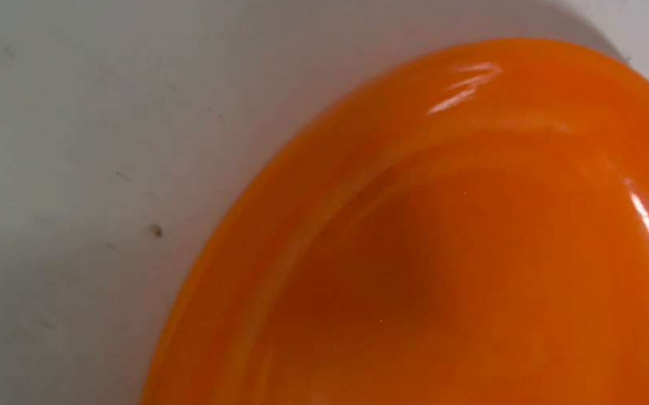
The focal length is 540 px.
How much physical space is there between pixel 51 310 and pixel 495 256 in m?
0.09

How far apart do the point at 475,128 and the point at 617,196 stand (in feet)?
0.14

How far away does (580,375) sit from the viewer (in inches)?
5.16

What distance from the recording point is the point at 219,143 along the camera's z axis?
0.326 ft

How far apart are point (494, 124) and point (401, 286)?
3.6 cm

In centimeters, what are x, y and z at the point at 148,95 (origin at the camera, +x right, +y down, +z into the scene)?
(-3.0, -1.7, 9.4)

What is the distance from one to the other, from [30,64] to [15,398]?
0.171 ft

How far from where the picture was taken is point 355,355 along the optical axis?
0.11m

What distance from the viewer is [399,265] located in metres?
0.11

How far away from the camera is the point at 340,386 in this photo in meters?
0.11

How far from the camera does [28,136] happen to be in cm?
8.8

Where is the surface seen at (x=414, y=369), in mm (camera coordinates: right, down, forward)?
(19, 33, 114)

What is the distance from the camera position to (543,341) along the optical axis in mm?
125

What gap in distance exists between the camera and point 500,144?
0.359 feet

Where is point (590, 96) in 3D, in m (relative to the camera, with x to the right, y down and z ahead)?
(0.055, -0.021, 0.110)

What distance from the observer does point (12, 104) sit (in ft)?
0.28

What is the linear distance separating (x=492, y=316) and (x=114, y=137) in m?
0.08
